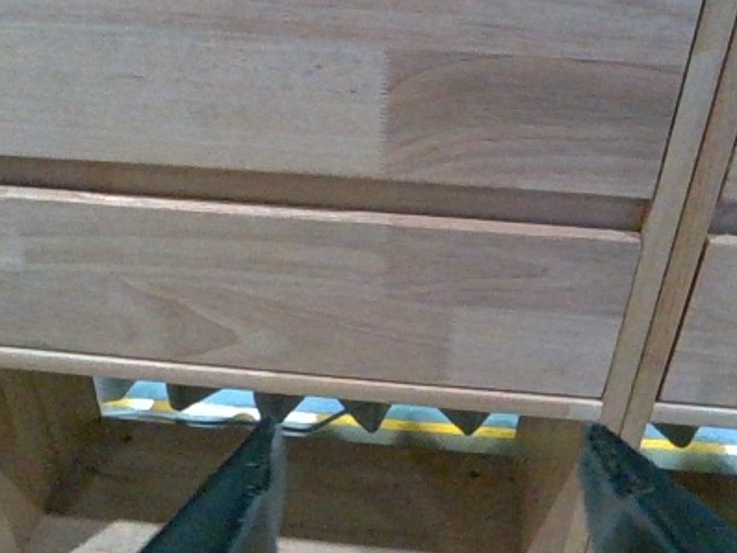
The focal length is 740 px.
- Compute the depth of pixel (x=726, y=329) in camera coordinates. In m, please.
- 0.483 metres
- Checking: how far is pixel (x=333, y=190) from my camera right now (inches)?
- 18.3 inches
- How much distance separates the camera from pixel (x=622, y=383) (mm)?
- 506 millimetres
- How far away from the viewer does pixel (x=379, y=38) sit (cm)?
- 40.2 centimetres
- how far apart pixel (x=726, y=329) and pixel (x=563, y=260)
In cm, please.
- 12.3 centimetres
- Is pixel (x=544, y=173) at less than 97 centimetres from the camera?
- Yes
